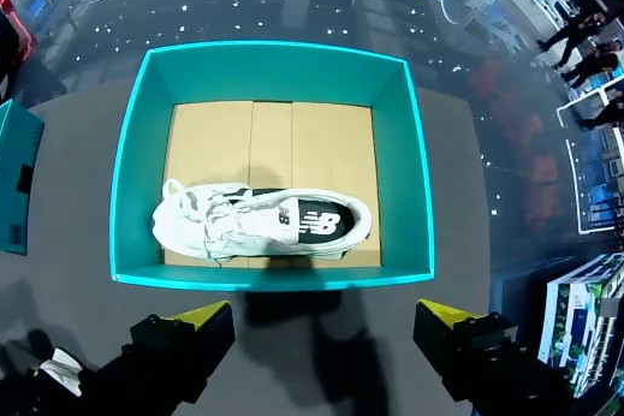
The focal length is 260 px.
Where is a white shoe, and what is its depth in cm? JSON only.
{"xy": [260, 224], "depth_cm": 28.0}
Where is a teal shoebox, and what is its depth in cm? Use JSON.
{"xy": [132, 178], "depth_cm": 24.6}
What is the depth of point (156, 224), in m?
0.285
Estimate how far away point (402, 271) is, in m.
0.312
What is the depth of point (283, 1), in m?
0.441
